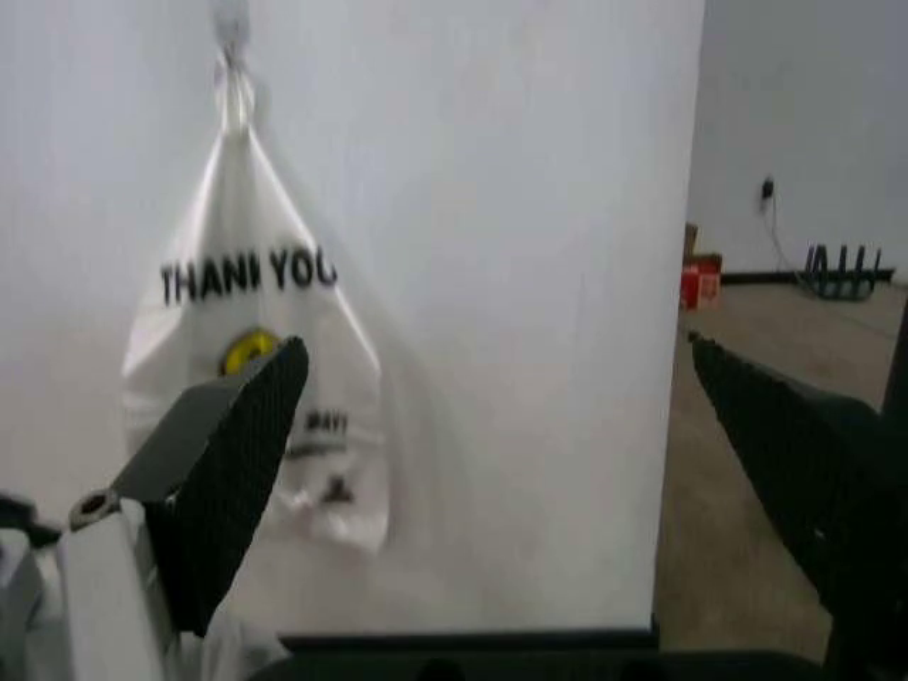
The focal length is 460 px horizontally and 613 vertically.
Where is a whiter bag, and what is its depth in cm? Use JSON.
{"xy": [244, 280], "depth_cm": 53.2}
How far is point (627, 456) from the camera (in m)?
0.596
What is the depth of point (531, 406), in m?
0.581
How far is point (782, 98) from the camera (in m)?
2.451
